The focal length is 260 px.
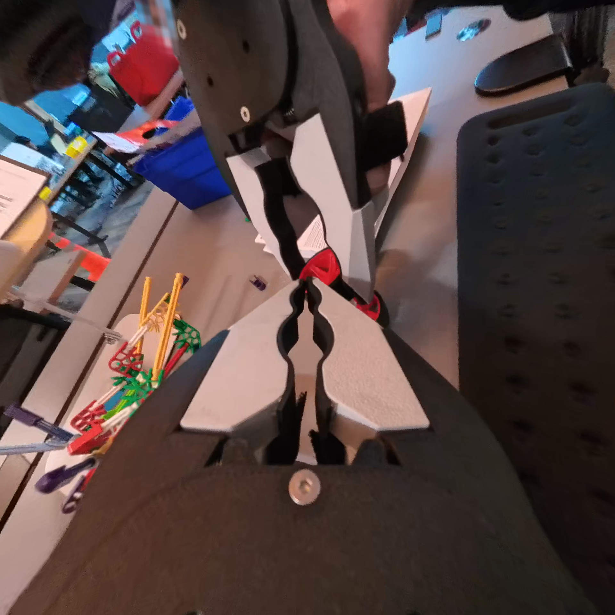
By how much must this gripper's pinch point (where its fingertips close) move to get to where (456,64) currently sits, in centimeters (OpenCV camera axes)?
(17.6, -27.0, 15.2)

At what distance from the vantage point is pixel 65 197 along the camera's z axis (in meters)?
4.79

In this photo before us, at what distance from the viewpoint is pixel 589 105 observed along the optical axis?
0.18 metres

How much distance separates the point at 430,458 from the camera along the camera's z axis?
57mm

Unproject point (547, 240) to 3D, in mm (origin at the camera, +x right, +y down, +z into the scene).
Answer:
(147, -41, 158)

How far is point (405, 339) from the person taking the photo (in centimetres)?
19.2

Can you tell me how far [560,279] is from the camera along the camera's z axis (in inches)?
5.75

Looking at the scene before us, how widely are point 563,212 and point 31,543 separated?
1.907 feet

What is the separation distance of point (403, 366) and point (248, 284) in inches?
9.98

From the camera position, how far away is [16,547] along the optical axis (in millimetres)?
297

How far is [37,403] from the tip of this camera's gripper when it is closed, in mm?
562

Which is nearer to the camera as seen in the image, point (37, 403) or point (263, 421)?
point (263, 421)

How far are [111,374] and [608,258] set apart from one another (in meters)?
0.49

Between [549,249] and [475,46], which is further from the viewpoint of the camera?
[475,46]

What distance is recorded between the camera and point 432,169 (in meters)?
0.25

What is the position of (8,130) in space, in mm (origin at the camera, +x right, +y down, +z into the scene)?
(-4848, -2867, 4188)

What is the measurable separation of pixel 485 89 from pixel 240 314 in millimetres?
341

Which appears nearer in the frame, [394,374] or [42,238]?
[394,374]

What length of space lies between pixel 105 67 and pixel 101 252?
204.1 centimetres

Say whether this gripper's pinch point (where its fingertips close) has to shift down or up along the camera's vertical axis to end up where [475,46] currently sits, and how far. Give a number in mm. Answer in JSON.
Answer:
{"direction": "up", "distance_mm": 289}

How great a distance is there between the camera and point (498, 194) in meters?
0.18

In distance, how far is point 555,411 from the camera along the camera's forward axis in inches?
4.86

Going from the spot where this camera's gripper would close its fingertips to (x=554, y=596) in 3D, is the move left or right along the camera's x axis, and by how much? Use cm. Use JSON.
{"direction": "right", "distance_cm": 3.8}

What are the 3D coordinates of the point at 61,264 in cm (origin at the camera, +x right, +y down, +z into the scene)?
(-137.4, -23.9, 144.2)

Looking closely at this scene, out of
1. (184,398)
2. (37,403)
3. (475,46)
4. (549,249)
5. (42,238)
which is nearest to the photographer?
(184,398)

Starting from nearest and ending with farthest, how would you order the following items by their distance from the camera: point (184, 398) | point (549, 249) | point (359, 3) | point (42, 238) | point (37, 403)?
point (184, 398)
point (359, 3)
point (549, 249)
point (42, 238)
point (37, 403)

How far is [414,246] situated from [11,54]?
0.755 feet
